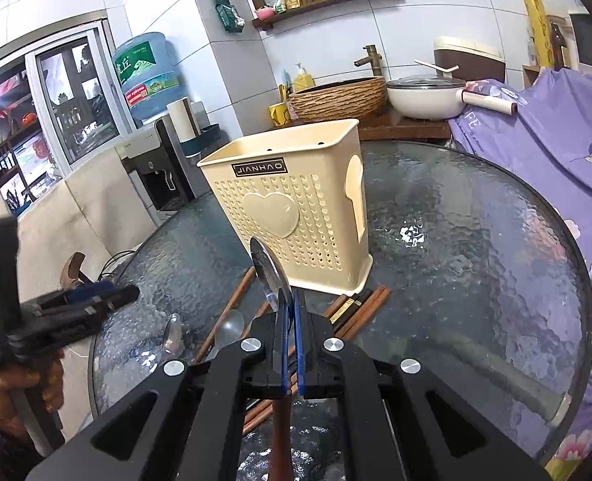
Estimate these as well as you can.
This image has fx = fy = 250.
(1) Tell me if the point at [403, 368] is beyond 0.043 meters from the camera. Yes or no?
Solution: Yes.
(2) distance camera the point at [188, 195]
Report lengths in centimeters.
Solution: 96.5 centimeters.
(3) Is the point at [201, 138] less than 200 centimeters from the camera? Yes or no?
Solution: Yes.
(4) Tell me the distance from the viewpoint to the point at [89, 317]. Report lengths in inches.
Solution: 5.1 inches.
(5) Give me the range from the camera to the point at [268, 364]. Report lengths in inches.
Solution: 3.0 inches.
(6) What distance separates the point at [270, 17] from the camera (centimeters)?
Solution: 81.6 centimeters.
